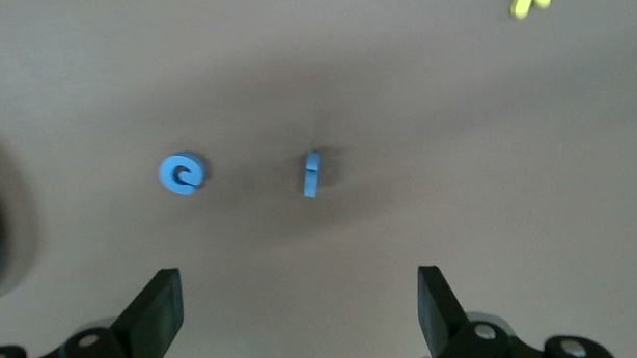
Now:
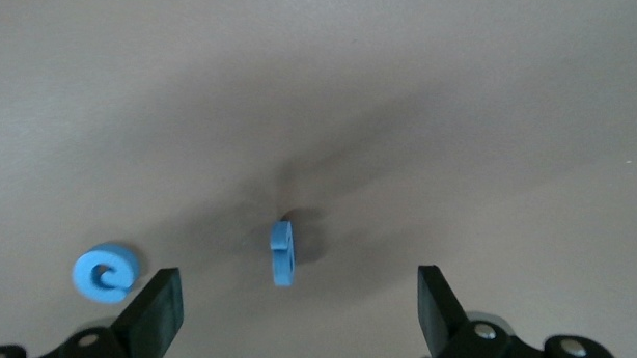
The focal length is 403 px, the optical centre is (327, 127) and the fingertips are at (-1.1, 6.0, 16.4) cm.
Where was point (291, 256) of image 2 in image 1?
[317, 178]
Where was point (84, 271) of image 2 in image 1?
[167, 168]
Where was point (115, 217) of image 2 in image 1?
[195, 133]
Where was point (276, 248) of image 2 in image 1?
[309, 168]
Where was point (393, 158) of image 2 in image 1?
[399, 120]
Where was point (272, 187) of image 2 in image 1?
[309, 128]
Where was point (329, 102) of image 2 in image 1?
[358, 74]
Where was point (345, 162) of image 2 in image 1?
[365, 118]
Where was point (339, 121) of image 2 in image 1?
[364, 89]
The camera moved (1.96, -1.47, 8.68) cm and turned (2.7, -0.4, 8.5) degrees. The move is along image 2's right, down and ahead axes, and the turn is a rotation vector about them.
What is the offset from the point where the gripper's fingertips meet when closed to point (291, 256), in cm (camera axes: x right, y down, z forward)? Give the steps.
Same point in image 1: (317, 178)
Lens distortion: small
Corrected for the turn = (317, 178) rotated by (-2.7, 0.4, -8.5) degrees = (329, 198)
Parallax in y = 198 - 256 = -58 px
Pixels from centre = 198 - 127 = 71 px
Depth = (focal length · move down - pixels from centre · move ahead) / parallax = (403 · (-1.47) - 71 · 8.68) / (-58) = (-592.41 - 616.28) / (-58) = -1208.69 / (-58) = 20.8 cm
Right of the camera = (x - centre x) · depth / focal length = (291 - 327) · 20.8 / 403 = -1.9 cm
Down from the camera = (y - centre y) · depth / focal length = (256 - 127) · 20.8 / 403 = 6.7 cm
Offset = (right, down, depth) - fingertips = (-1.9, 6.7, 20.8) - (-1.1, 6.0, 16.4) = (-0.8, 0.7, 4.4) cm
Between the fingers? no
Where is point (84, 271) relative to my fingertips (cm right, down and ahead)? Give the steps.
Same point in image 1: (167, 168)
Lens distortion: small
Corrected for the turn = (167, 168) rotated by (-2.7, 0.4, -8.5) degrees = (178, 210)
Parallax in x = 178 - 84 = 94 px
Pixels from centre = 178 - 327 = -149 px
Depth = (focal length · move right - pixels from centre · move ahead) / parallax = (403 · 1.96 - (-149) · 8.68) / 94 = (789.88 - (-1293.32)) / 94 = 2083.2 / 94 = 22.2 cm
Right of the camera ≈ -13.6 cm
Down from the camera ≈ 8.0 cm
Offset = (right, down, depth) - fingertips = (-13.6, 8.0, 22.2) - (-1.1, 6.0, 16.4) = (-12.5, 2.0, 5.8) cm
Between the fingers? no
